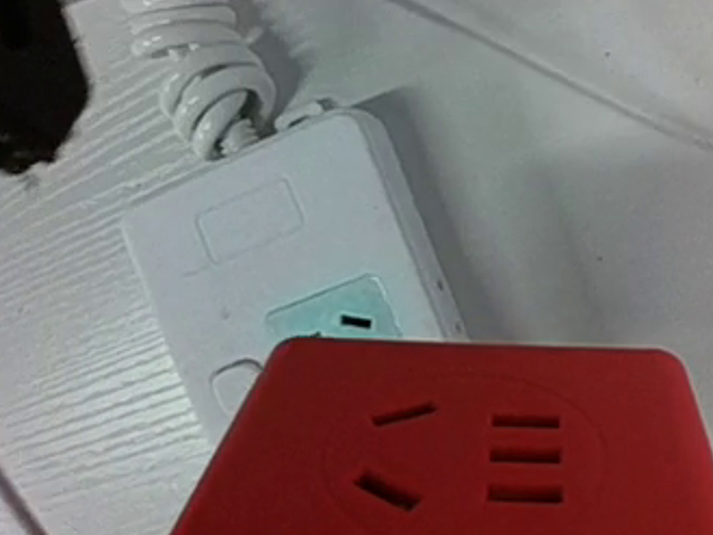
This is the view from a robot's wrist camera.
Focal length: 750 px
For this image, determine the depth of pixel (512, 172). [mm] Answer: 214 mm
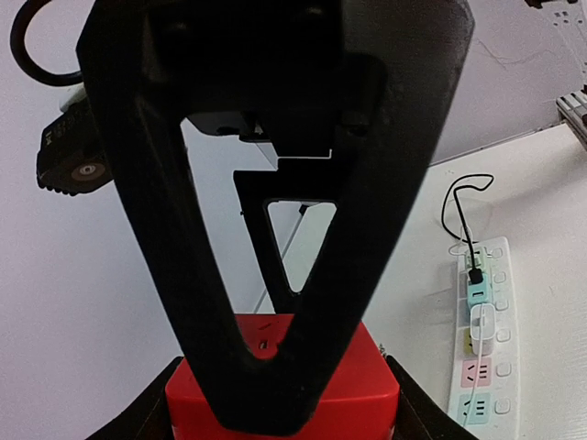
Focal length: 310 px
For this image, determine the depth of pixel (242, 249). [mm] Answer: 717 mm
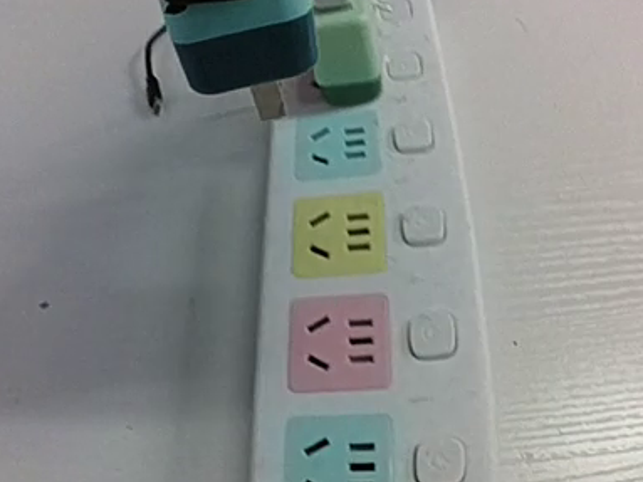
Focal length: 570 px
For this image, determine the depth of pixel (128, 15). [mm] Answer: 360 mm
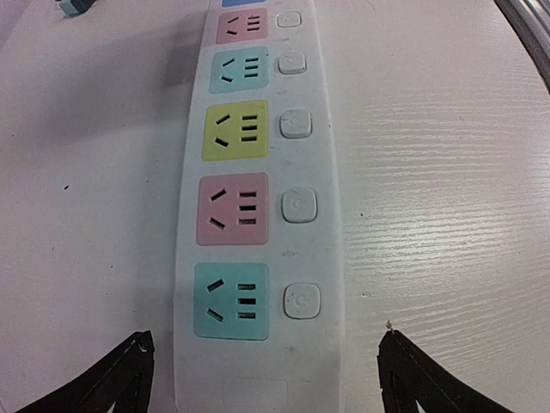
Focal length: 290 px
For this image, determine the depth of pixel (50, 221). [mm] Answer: 186 mm
